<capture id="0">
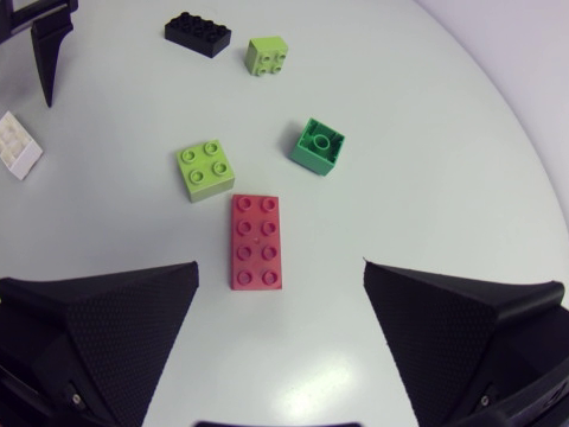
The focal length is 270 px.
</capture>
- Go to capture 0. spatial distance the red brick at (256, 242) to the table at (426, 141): 22.1 centimetres.
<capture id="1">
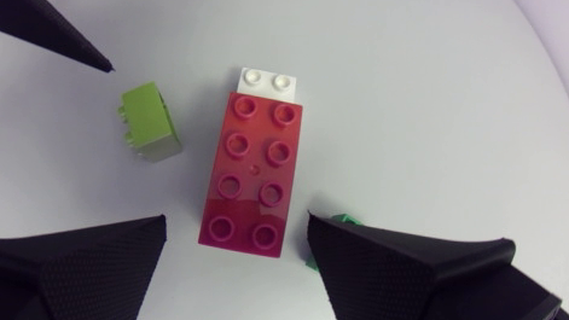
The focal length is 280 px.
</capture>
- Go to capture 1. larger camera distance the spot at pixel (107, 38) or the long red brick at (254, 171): The spot at pixel (107, 38).
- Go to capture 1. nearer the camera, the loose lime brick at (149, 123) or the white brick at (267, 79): The loose lime brick.
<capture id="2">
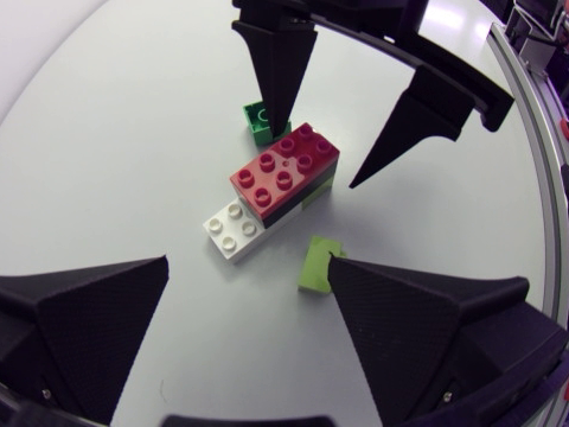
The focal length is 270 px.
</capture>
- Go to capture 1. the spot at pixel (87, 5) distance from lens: 16.0 centimetres.
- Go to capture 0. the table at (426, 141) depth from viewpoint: 26.4 centimetres.
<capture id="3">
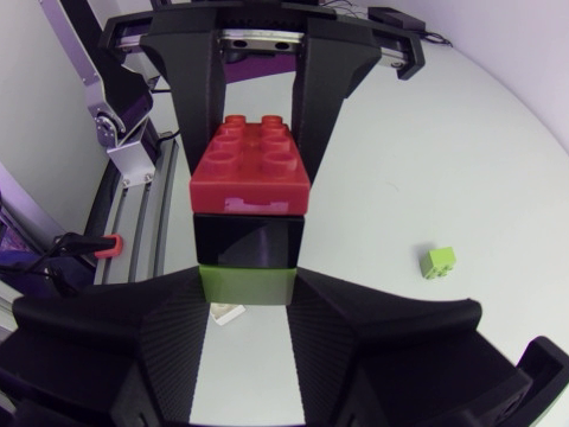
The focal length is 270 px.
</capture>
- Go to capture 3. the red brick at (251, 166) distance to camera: 8.5 centimetres.
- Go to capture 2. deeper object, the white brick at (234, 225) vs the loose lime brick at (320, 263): The white brick.
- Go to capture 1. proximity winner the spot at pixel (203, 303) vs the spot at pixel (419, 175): The spot at pixel (203, 303).
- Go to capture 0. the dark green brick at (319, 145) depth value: 20.4 centimetres.
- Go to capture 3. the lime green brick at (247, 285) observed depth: 9.6 centimetres.
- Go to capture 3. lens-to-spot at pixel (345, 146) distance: 40.3 centimetres.
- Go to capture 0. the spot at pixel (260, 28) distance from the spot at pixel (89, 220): 26.3 centimetres.
